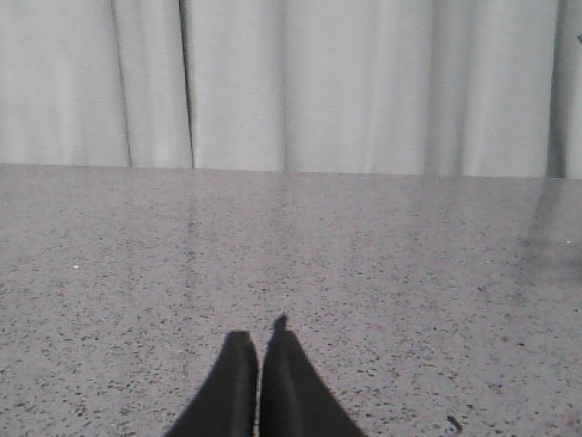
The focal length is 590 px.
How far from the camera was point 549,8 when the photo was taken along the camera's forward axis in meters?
0.634

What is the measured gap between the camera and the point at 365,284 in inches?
15.80

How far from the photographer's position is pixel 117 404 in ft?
0.886

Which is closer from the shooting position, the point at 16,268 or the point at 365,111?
the point at 16,268

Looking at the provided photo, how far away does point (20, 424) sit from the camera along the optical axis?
10.05 inches

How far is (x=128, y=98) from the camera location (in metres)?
0.647

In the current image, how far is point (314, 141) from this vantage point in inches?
27.11

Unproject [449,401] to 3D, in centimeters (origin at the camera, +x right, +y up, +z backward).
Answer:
(7.4, -8.6, -28.5)

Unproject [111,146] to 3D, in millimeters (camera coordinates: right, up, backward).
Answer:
(-203, 82, -655)

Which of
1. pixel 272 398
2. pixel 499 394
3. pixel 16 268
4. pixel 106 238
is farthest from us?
pixel 106 238

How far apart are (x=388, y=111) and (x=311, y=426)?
0.592 m

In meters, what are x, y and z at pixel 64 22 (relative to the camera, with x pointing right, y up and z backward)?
(-0.238, 0.206, -0.607)

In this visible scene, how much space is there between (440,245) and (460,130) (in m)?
0.245

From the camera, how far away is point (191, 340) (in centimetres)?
32.3

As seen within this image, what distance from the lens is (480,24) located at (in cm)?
62.8

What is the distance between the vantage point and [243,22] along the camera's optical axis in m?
0.610

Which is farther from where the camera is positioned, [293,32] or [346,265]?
[293,32]

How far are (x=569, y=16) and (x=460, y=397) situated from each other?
0.519 m

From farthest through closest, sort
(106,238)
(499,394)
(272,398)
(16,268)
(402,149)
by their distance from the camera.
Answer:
(402,149) → (106,238) → (16,268) → (499,394) → (272,398)

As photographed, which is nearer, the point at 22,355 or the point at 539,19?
the point at 22,355

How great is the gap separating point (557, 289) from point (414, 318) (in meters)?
0.114

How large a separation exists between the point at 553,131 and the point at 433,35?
18.4cm

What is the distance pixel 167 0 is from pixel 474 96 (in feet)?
1.128
